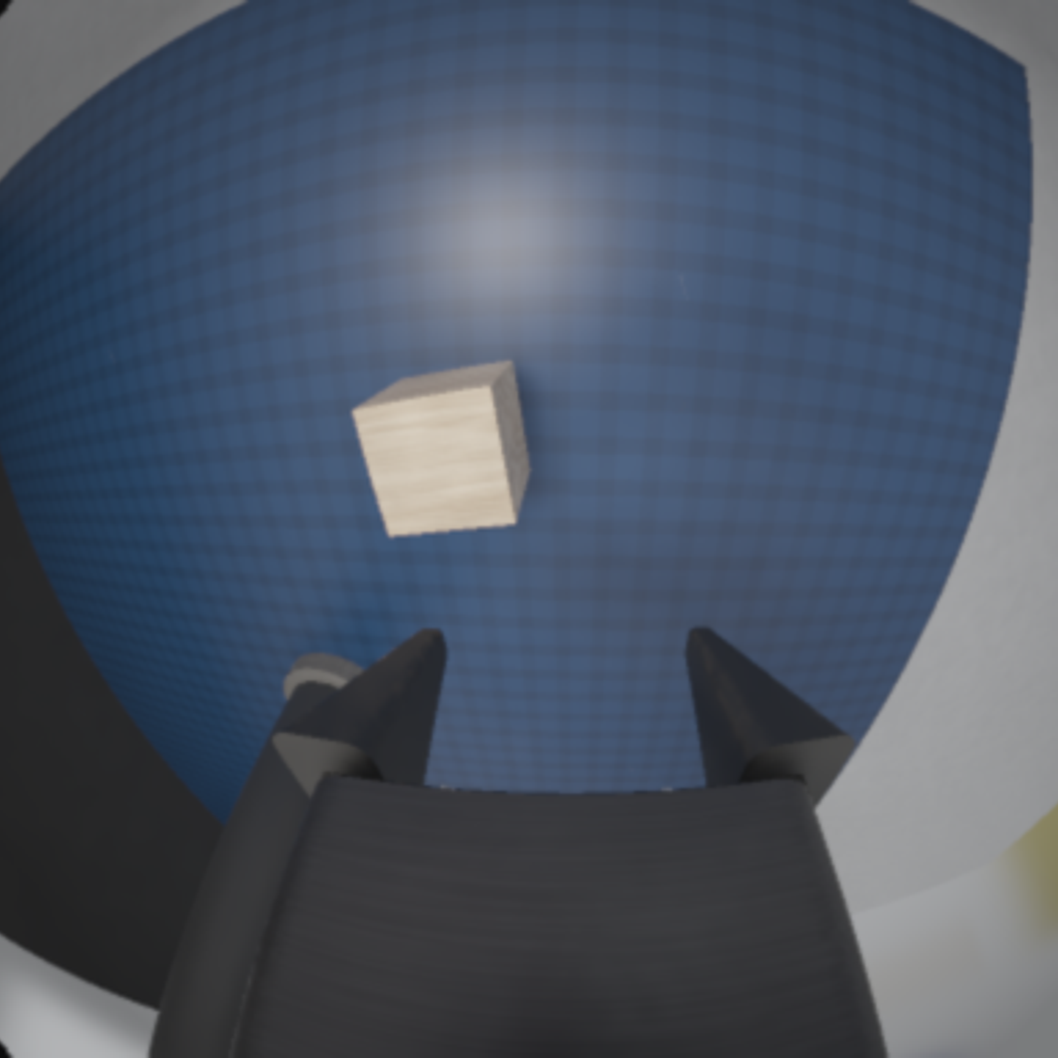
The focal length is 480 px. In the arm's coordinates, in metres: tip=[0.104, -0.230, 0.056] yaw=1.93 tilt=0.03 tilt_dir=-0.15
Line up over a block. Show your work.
Block: at (447, 450)
Spot straight below the gripper: (575, 451)
Error right in the image ≈ -0.048 m
Error up in the image ≈ 0.022 m
Image right, in the arm's axes = (cos(yaw), sin(yaw)) = (cos(1.93), sin(1.93)) = (-0.352, 0.936)
Image up, in the arm's axes = (-sin(yaw), cos(yaw)) = (-0.936, -0.352)
Move = error right * image right + error up * image up = -0.048 * (-0.352, 0.936) + 0.022 * (-0.936, -0.352) = (-0.004, -0.053) m
Target = tip + move = (0.104, -0.230) + (-0.004, -0.053) = (0.100, -0.283) m
Distance to move = sqrt((-0.004)^2 + (-0.053)^2) = 0.053 m
Lined up already (within 0.02 m)? 0.053 >= 0.02, so no
